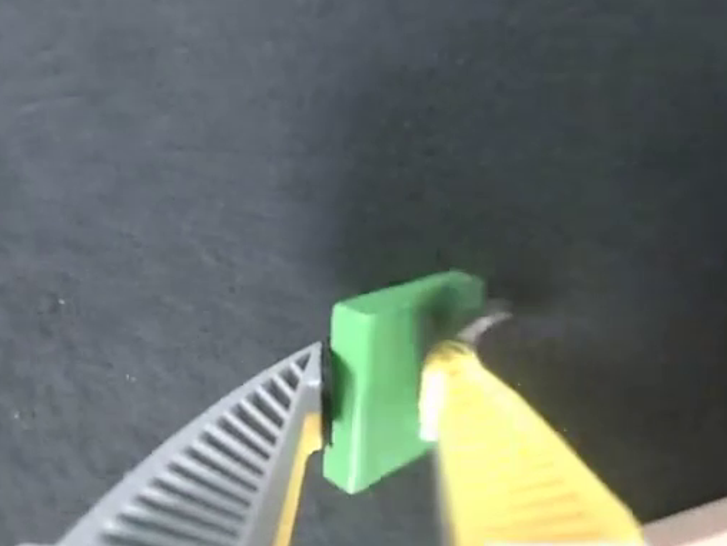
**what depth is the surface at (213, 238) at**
Looks like 4.5 inches.

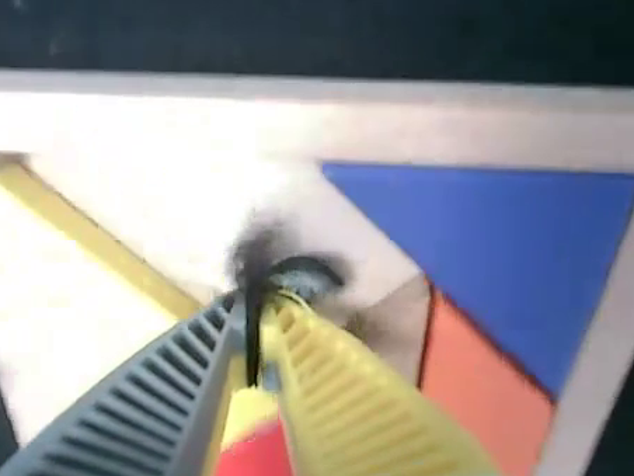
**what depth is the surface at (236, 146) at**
Looks like 4.0 inches.

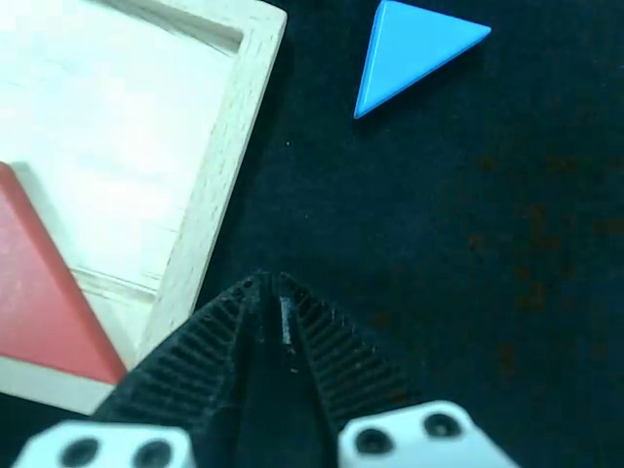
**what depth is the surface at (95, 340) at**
Looks like 5.2 inches.

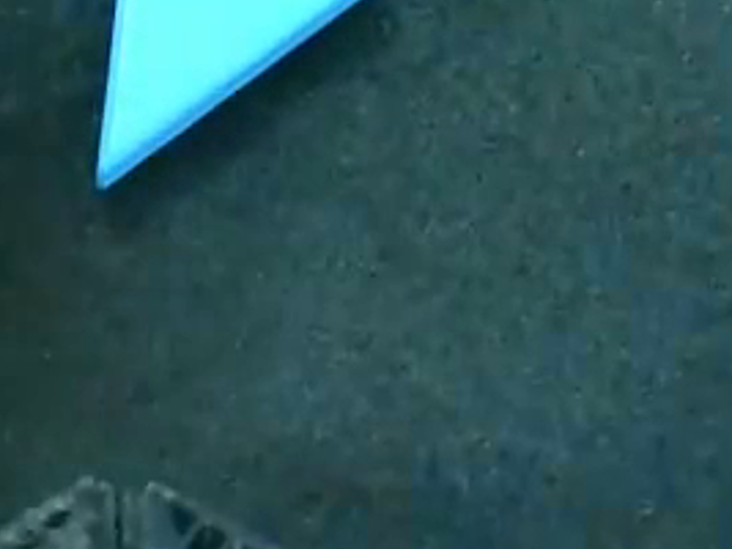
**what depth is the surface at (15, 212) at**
Looks like 6.0 inches.

